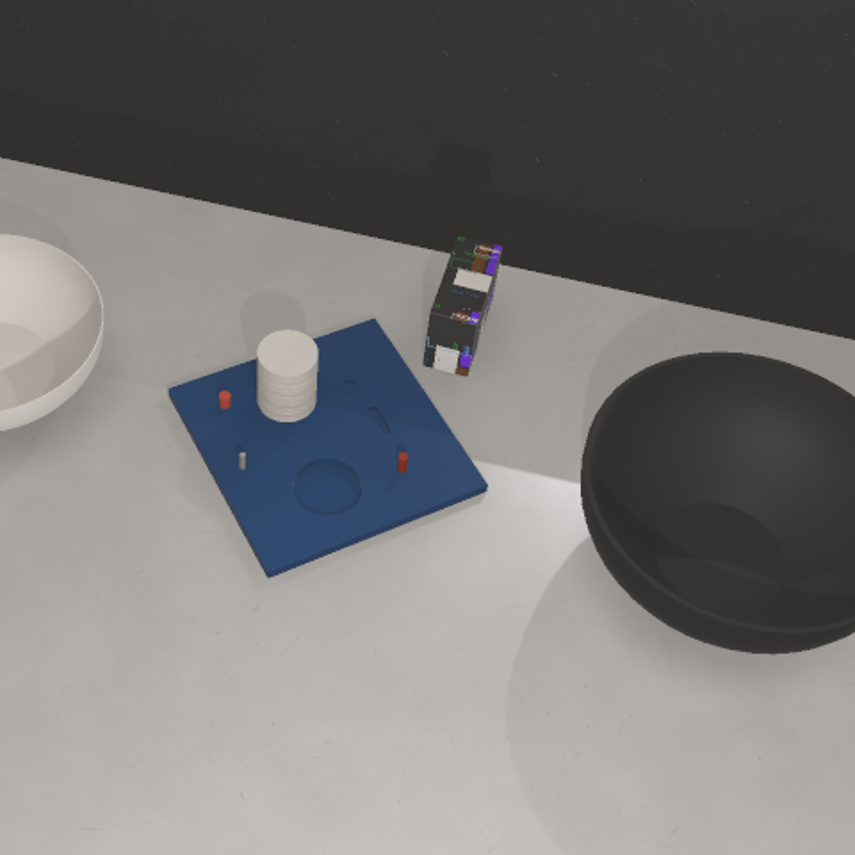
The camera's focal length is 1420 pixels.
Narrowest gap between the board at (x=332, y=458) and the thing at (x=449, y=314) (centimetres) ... 1.6
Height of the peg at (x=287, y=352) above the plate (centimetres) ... 5.7
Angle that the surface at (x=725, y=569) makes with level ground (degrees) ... 0
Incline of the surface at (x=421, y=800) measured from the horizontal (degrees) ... 0
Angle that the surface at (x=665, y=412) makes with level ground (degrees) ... 60
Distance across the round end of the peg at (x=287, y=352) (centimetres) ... 4.7
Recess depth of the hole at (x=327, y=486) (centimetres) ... 0.7
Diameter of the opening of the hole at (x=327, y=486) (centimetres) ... 5.3
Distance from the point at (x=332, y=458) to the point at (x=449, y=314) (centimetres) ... 14.8
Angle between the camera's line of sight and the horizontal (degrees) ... 52
